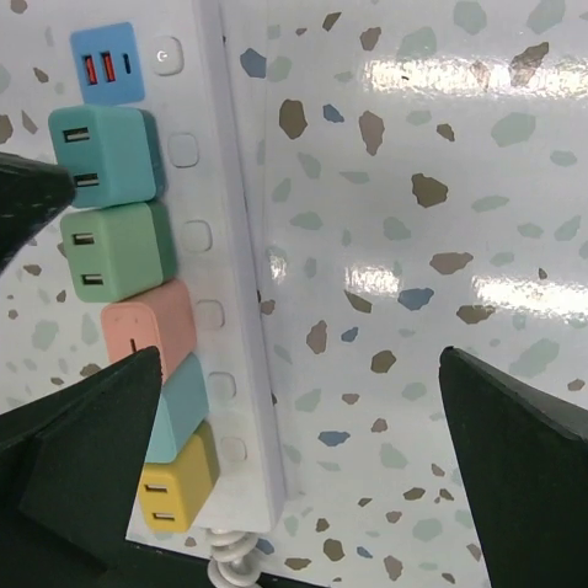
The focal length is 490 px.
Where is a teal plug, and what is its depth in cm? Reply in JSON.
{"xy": [106, 147], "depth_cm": 19.6}
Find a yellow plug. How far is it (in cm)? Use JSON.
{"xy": [175, 491], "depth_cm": 24.2}
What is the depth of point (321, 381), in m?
0.289
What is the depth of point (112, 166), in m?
0.200
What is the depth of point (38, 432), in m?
0.084
